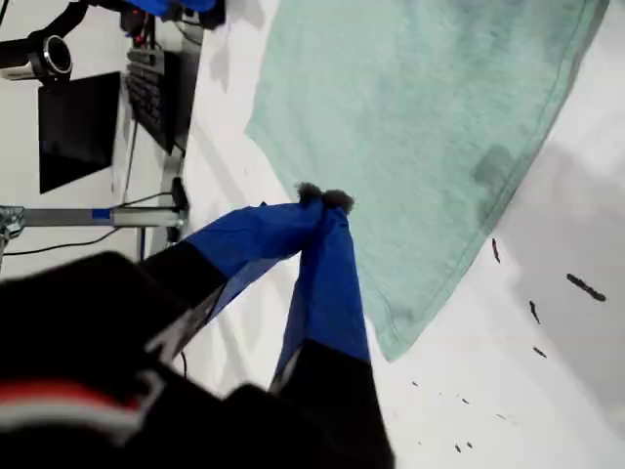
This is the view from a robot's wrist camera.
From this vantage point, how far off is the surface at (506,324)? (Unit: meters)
0.217 meters or so.
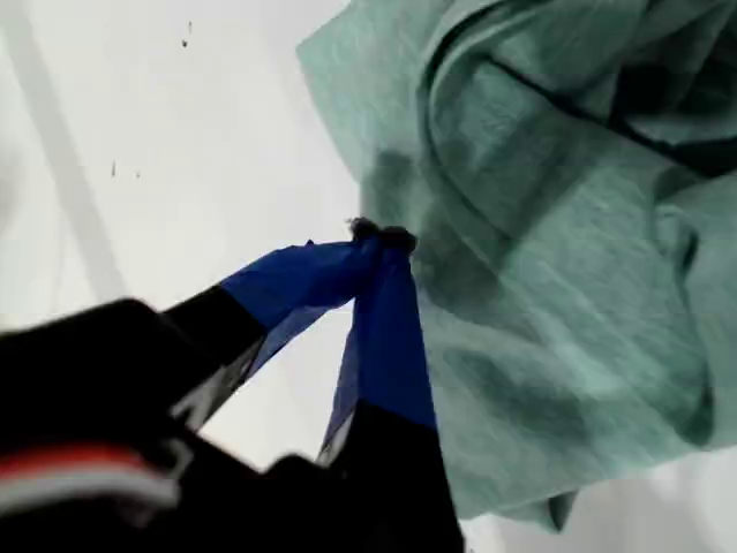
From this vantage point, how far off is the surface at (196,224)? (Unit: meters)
0.242 meters or so.
